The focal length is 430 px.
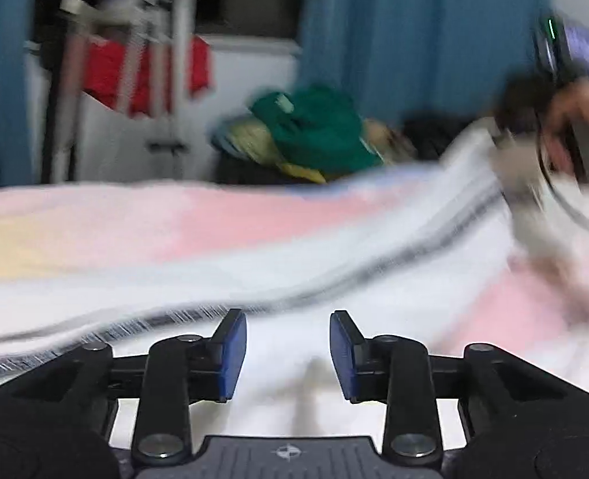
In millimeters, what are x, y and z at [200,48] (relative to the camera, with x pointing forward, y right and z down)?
(1210, -287, -580)

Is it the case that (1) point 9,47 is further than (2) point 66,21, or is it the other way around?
(1) point 9,47

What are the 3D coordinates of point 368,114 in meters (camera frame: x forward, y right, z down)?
(1.712, 0.305, -0.510)

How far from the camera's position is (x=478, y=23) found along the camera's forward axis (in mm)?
1674

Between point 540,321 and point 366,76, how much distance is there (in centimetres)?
149.9

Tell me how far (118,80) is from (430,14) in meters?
1.310

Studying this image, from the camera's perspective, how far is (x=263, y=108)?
137.8 centimetres

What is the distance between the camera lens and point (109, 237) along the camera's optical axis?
373mm

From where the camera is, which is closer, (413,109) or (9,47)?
(9,47)

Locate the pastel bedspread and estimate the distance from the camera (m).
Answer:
(66, 225), 0.376 m

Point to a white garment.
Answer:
(285, 277)

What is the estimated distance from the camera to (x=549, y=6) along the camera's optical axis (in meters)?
1.745

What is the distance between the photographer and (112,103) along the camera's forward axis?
117.6cm

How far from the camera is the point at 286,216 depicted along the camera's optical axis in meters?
0.467

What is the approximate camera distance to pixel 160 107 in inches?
46.37

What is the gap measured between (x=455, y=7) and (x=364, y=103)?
0.632m

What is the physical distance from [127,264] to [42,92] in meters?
1.528

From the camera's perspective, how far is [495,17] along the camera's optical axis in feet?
5.516

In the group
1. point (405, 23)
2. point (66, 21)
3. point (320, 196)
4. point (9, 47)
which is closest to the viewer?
point (320, 196)
